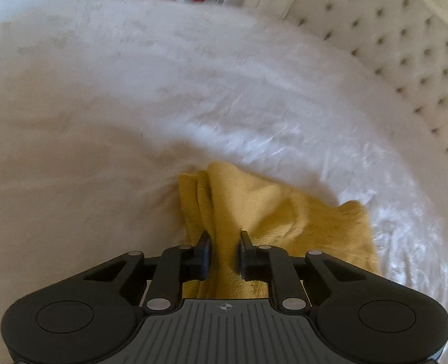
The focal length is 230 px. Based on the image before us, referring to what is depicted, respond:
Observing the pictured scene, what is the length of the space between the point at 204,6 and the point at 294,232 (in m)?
0.705

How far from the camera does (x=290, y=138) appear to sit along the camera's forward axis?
0.267 metres

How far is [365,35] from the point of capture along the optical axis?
77.2 centimetres

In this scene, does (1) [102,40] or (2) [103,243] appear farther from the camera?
(1) [102,40]

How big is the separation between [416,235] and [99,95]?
51.8 centimetres

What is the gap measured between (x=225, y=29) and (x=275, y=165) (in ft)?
1.449

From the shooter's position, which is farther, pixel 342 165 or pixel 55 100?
pixel 342 165

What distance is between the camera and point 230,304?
0.062 metres

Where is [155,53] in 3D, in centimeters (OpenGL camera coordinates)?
(-9.4, 17.4, -26.6)

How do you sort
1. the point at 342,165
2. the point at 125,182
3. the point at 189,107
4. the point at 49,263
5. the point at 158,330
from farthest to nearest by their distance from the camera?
the point at 342,165, the point at 189,107, the point at 125,182, the point at 49,263, the point at 158,330

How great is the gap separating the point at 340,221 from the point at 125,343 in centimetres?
19.0

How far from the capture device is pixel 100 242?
4.68 inches

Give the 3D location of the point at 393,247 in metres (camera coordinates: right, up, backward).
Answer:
(0.240, -0.092, -0.249)

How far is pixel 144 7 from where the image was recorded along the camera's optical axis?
14.37 inches

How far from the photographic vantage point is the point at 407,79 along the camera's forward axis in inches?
30.07

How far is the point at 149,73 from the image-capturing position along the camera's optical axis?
0.232 metres

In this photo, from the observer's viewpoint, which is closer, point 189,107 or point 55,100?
point 55,100

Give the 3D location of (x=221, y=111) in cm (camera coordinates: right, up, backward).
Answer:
(-0.3, 7.6, -23.9)

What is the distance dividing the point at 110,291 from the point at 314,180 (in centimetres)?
22.3

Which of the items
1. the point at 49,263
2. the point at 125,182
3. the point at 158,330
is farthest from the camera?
the point at 125,182

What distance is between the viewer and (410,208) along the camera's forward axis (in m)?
0.339

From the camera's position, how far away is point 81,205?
4.92 inches

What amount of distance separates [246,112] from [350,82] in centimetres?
64.7
